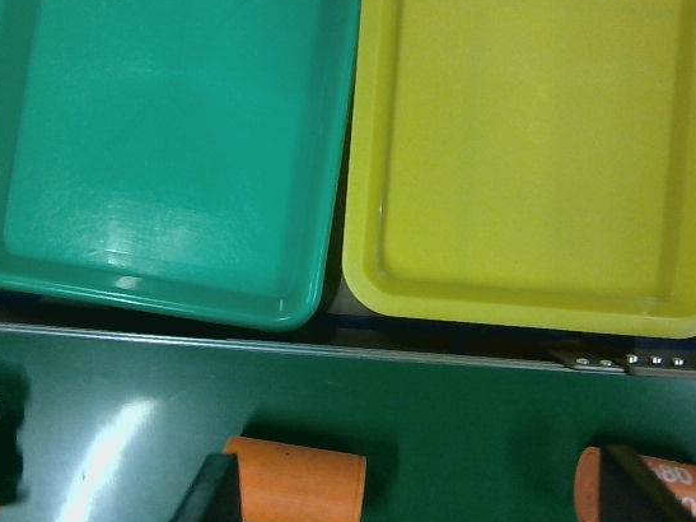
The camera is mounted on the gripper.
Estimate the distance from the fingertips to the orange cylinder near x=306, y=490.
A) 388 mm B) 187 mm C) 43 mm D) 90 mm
B
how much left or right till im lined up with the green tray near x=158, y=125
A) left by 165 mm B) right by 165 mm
A
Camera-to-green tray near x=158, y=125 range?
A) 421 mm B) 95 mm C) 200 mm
A
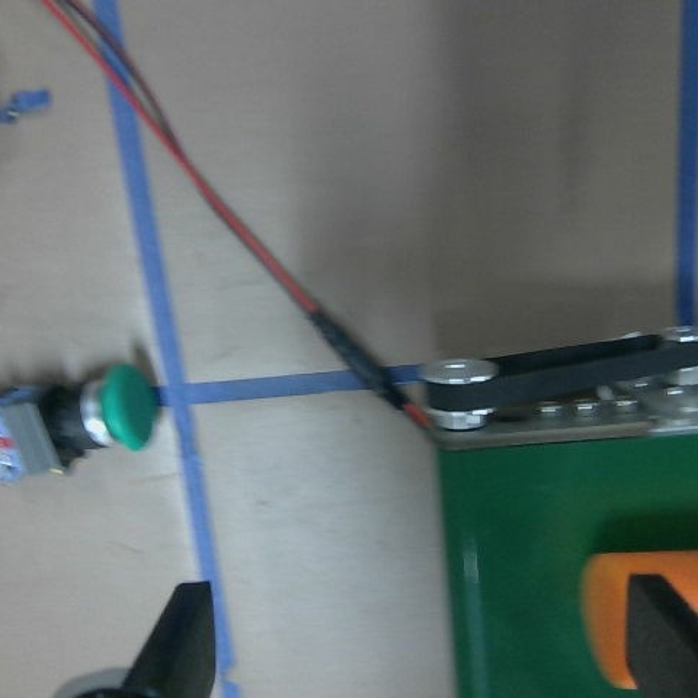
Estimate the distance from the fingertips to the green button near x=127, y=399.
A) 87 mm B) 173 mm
B
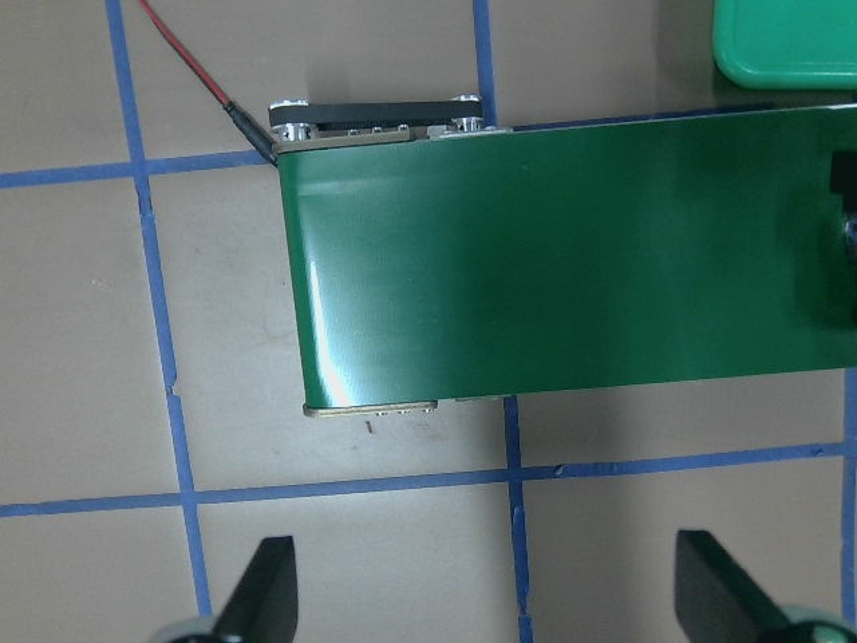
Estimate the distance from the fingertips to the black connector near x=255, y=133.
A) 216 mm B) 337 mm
B
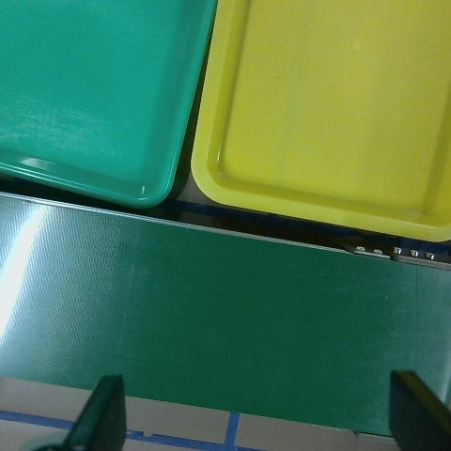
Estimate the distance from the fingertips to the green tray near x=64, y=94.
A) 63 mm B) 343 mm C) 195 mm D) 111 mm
B
